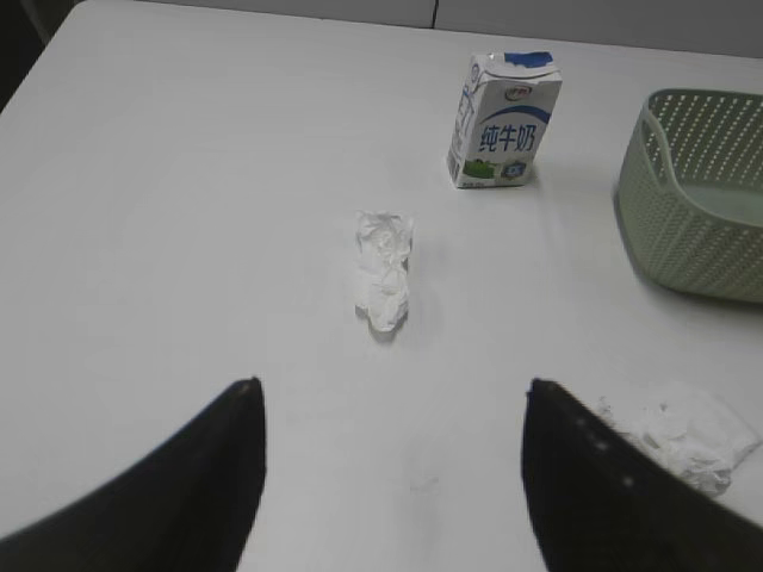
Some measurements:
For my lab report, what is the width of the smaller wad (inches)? Somewhere near 1.4 in.
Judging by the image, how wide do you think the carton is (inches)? Maybe 2.8 in.
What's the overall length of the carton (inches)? 4.3 in.
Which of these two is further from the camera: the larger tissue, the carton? It's the carton.
